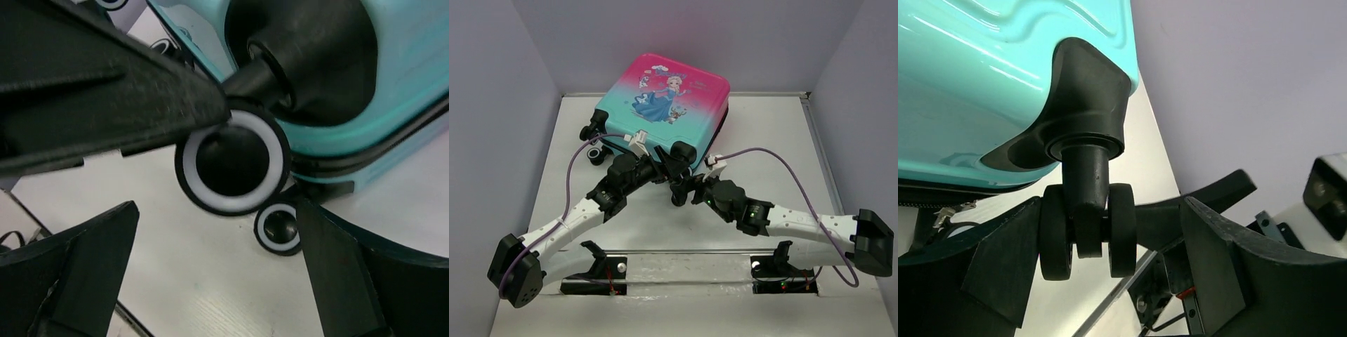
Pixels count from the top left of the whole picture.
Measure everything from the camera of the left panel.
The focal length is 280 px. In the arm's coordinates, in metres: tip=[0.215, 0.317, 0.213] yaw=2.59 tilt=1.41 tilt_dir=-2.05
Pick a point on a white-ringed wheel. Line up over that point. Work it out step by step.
White-ringed wheel: at (233, 161)
Going straight down, the gripper lands at: (213, 209)
Gap right in the picture ~ 0.021 m
Gap up in the picture ~ 0.009 m
Picture right, in the arm's axes = (cos(yaw), sin(yaw)) = (cos(2.59), sin(2.59)) = (-0.852, 0.524)
Picture up, in the arm's axes = (-sin(yaw), cos(yaw)) = (-0.524, -0.852)
Move = gap right * picture right + gap up * picture up = 0.021 * (-0.852, 0.524) + 0.009 * (-0.524, -0.852) = (-0.023, 0.003) m
Goal = tip + move = (0.215, 0.317) + (-0.023, 0.003) = (0.192, 0.320) m
Distance to move = sqrt((-0.023)**2 + 0.003**2) = 0.023 m
Lined up to begin with (within 0.02 m)? 0.023 >= 0.02, so no
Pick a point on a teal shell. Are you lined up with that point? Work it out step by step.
Teal shell: at (407, 63)
Going straight down, the gripper lands at: (213, 209)
Gap right in the picture ~ 0.111 m
Gap up in the picture ~ 0.061 m
Picture right, in the arm's axes = (cos(yaw), sin(yaw)) = (cos(2.59), sin(2.59)) = (-0.852, 0.524)
Picture up, in the arm's axes = (-sin(yaw), cos(yaw)) = (-0.524, -0.852)
Move = gap right * picture right + gap up * picture up = 0.111 * (-0.852, 0.524) + 0.061 * (-0.524, -0.852) = (-0.127, 0.006) m
Goal = tip + move = (0.215, 0.317) + (-0.127, 0.006) = (0.088, 0.323) m
Distance to move = sqrt((-0.127)**2 + 0.006**2) = 0.127 m
Lined up (within 0.02 m)? 0.127 >= 0.02, so no
